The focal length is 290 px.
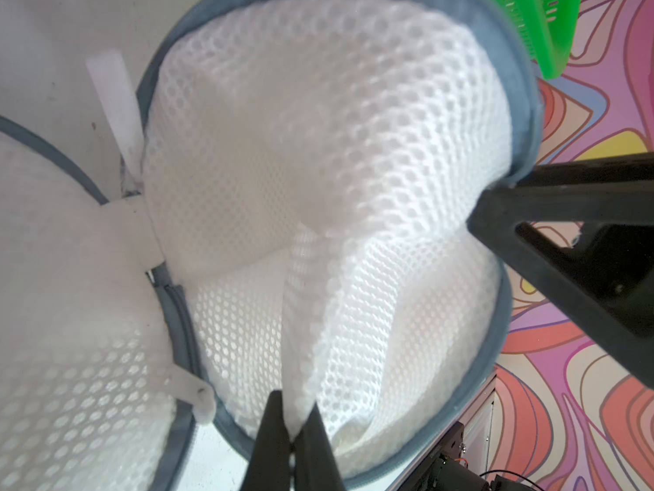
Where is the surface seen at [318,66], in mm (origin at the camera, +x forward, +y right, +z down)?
(62, -2, -35)

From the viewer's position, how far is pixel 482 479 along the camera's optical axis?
417 millimetres

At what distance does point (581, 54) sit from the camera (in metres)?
0.565

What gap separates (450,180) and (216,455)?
0.198m

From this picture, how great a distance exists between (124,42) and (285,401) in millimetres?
145

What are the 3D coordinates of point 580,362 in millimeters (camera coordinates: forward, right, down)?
(590, 449, 197)

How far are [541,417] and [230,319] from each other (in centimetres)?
74.5

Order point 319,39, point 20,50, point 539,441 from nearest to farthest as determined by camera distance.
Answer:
point 319,39, point 20,50, point 539,441

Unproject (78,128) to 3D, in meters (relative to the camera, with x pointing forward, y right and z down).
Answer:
(0.105, -0.099, -0.043)

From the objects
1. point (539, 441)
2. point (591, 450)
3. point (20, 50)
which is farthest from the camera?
point (539, 441)

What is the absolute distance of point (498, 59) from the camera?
0.232 ft

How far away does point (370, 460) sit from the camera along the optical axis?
4.82 inches

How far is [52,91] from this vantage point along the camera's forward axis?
9.9 centimetres

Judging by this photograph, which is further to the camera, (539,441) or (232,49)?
(539,441)

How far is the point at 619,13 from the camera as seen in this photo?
1.748ft

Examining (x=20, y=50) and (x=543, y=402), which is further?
(x=543, y=402)

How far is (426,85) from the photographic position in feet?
0.198

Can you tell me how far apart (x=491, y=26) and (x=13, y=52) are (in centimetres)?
14.7

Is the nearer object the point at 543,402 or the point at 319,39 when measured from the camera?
the point at 319,39

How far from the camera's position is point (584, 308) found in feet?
0.412

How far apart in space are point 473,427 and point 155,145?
0.683 m

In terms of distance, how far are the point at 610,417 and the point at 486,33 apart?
74.4 cm

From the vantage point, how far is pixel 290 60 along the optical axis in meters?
0.065
